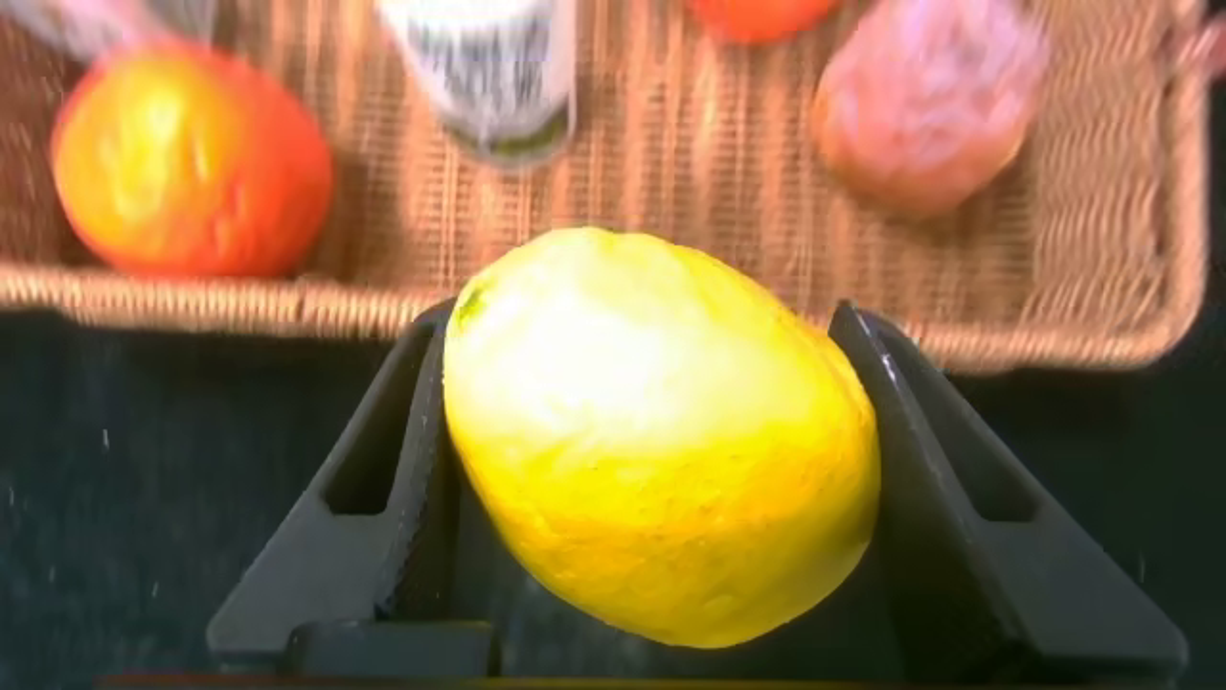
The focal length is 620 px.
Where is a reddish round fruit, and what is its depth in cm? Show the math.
Position in the image: (928, 96)
Edge pixels: (821, 78), (1031, 120)
Span in pixels = sqrt((1031 - 821)^2 + (120 - 78)^2) = 214 px
Real span: about 7.0 cm
Depth = focal length * real span / span in pixels = 620 * 7.0 / 214 = 20.3 cm
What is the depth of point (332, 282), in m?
0.24
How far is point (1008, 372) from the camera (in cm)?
24.8
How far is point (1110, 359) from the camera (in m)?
0.19
